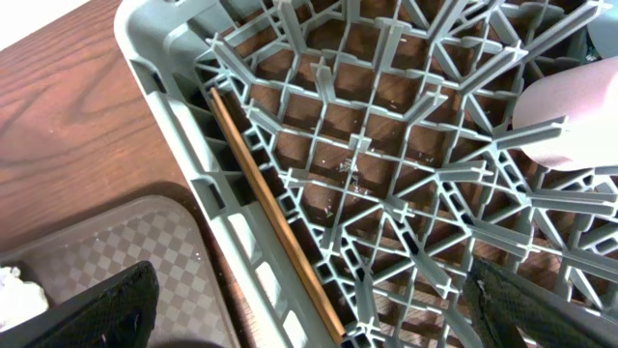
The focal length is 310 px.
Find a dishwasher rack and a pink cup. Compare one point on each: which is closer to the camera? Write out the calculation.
Dishwasher rack: pixel (387, 145), depth: about 28.2 cm
Pink cup: pixel (570, 122), depth: about 19.0 cm
Compare the depths: 19.0 < 28.2
Closer: pink cup
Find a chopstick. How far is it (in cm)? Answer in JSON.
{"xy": [270, 217], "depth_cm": 27.3}
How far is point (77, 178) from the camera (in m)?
0.325
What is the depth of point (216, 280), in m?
0.298
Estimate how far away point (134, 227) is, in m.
0.312
